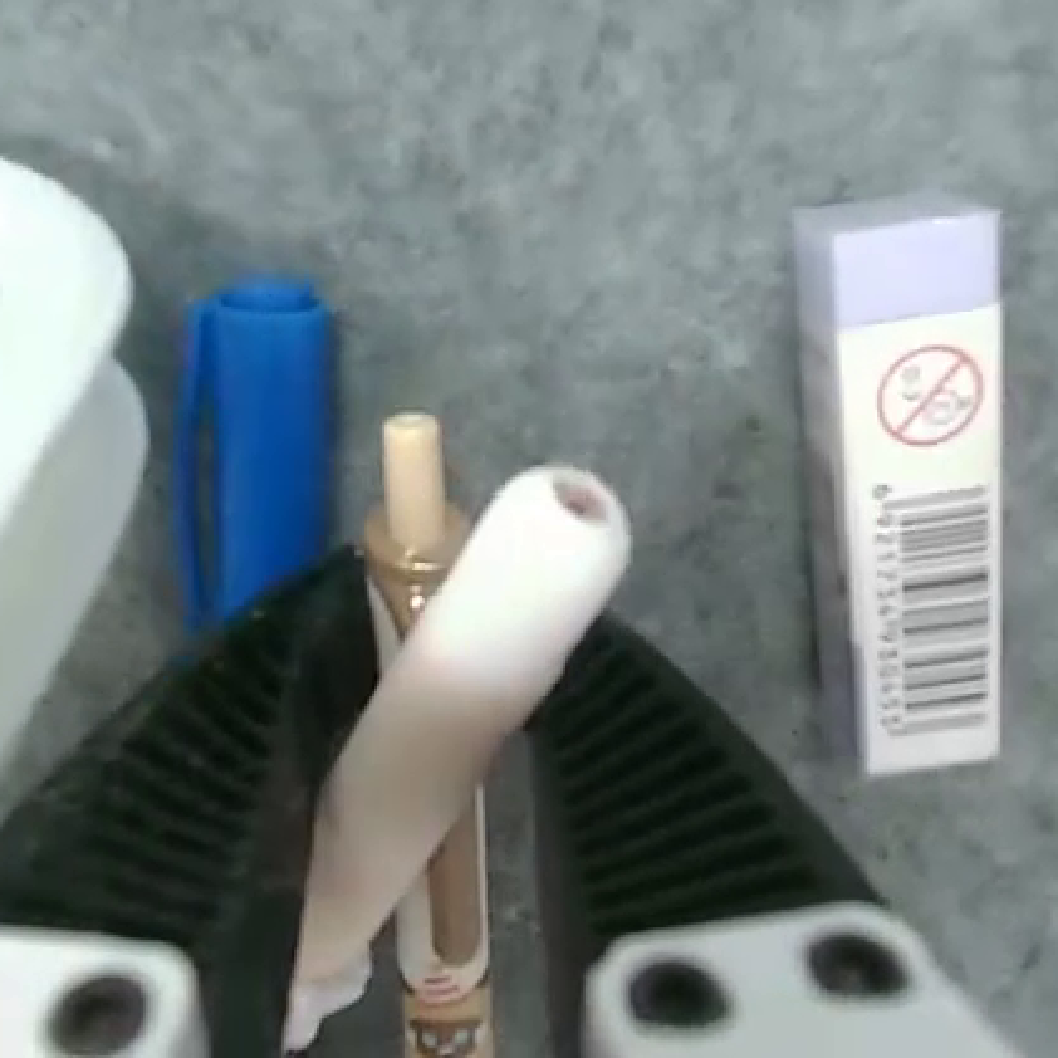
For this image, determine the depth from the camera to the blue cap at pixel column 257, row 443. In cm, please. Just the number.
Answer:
11.7
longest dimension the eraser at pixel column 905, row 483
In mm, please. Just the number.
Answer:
60
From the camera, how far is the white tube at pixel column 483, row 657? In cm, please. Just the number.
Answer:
10.0
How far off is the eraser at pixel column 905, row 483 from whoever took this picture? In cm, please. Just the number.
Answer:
11.1
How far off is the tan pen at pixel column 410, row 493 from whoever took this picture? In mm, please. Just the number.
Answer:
117
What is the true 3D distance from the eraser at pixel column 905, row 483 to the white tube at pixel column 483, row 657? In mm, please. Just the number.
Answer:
45
